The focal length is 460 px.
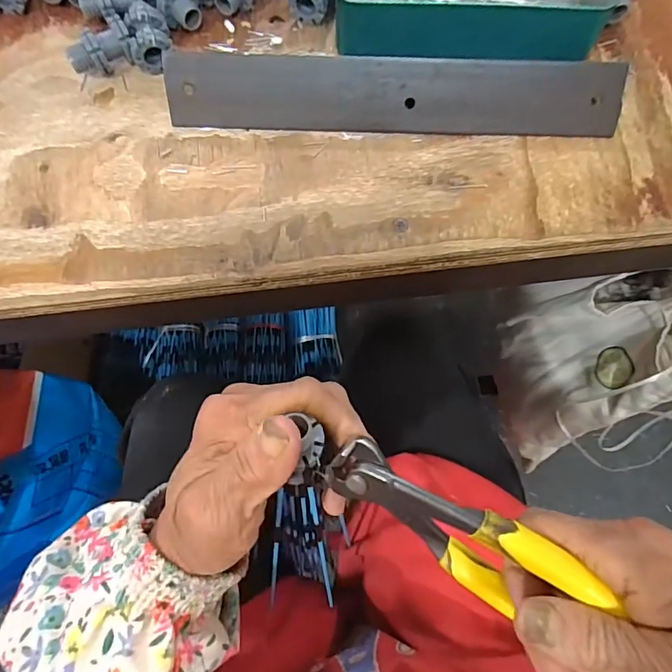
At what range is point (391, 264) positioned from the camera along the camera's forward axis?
0.246 metres

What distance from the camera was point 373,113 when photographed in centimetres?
26.3

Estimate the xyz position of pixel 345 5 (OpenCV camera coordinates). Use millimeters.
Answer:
(5, -183, 256)

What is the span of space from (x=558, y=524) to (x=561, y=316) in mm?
473

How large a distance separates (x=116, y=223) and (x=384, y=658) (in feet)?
1.034

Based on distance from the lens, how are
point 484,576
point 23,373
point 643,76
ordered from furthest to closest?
point 23,373
point 643,76
point 484,576

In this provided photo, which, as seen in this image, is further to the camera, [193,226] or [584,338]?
[584,338]

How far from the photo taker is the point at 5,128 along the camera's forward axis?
27.1 cm

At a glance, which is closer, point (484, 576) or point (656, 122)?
point (484, 576)

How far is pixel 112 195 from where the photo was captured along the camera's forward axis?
0.850 feet

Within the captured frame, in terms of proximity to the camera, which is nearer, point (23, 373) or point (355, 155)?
point (355, 155)

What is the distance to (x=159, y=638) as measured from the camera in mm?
208

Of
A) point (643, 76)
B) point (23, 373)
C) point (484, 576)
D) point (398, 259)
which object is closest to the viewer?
point (484, 576)

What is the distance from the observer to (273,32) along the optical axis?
0.951ft

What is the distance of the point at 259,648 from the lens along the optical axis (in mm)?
331

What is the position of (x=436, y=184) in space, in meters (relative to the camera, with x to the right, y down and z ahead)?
(0.056, -0.084, 0.256)

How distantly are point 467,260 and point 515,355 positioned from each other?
1.560 feet

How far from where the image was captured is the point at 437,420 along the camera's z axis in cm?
34.2

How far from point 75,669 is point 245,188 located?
24.0 cm

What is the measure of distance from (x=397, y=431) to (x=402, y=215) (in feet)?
0.550

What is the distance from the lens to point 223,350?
95.3 centimetres

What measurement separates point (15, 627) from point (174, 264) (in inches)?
7.31

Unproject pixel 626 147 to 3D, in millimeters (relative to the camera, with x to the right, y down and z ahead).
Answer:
(165, -107, 263)
